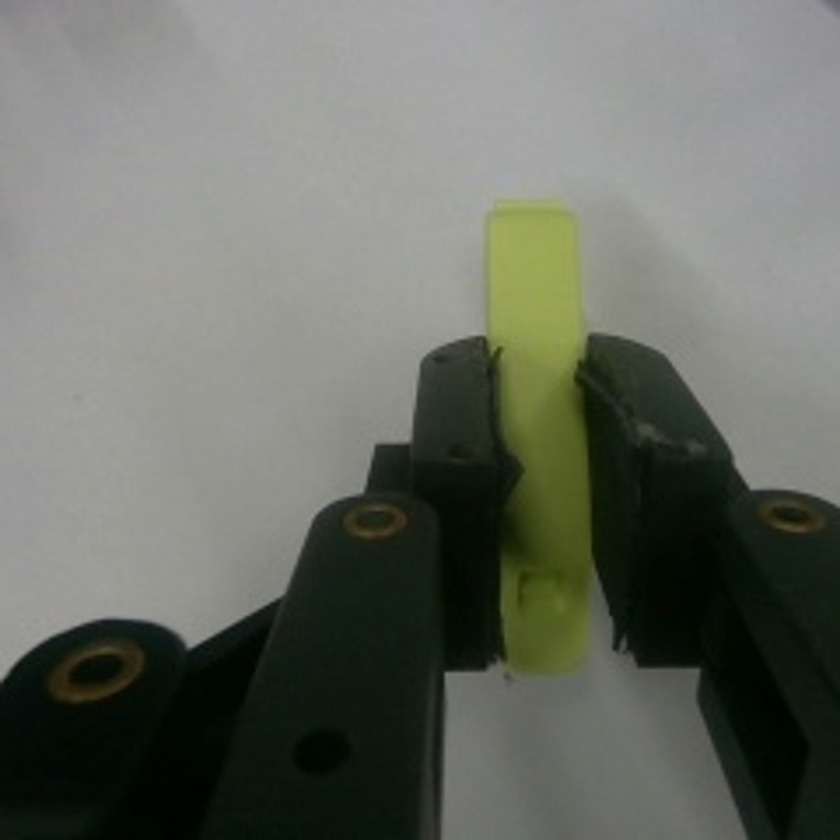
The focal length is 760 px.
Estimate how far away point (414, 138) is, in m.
0.150
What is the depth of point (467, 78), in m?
0.150
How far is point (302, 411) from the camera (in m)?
0.142
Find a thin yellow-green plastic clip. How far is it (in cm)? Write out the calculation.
Position in the image: (537, 323)
Edges: (531, 203), (547, 668)
Span in the image = √((547 - 531)² + (668 - 203)²) = 465 px
Actual span ≈ 5.6 cm
Depth = focal length × actual span / span in the image = 760 × 5.6 / 465 = 9.2 cm
